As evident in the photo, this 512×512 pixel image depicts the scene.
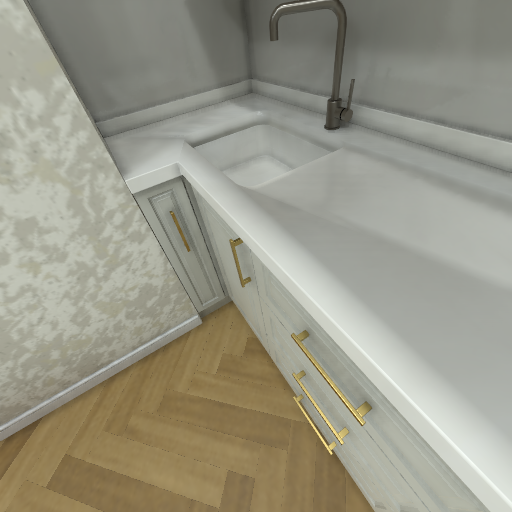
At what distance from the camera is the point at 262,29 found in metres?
1.032

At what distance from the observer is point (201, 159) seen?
2.631 feet

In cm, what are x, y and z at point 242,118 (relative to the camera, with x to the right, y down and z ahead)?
(-5.7, -58.0, 104.0)

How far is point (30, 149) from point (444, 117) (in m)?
1.060

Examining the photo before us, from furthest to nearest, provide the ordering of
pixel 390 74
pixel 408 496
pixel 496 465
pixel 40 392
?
pixel 40 392 > pixel 390 74 > pixel 408 496 > pixel 496 465

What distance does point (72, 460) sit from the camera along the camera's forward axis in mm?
1054

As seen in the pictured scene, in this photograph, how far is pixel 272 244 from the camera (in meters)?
0.494

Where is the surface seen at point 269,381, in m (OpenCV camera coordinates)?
(0.064, 0.599, 1.177)

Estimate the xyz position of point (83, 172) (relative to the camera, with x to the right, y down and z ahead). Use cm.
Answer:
(-50.1, -24.2, 71.6)

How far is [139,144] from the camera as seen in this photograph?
0.960 metres

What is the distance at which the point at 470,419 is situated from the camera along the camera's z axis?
0.271 meters

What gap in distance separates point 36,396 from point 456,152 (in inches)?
71.49

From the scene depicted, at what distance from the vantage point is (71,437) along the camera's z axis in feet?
3.654

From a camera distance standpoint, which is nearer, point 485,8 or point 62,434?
point 485,8

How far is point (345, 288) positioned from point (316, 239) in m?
0.124

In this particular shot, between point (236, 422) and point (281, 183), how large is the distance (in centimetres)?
102.7

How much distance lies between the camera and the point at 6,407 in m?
1.059

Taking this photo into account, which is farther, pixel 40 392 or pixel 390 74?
pixel 40 392

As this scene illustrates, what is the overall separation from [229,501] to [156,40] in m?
1.786

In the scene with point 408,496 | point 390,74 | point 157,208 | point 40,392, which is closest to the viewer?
point 408,496

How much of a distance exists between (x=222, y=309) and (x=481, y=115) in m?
1.330

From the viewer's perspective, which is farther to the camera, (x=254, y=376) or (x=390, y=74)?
(x=254, y=376)

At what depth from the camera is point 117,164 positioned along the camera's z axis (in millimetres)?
854
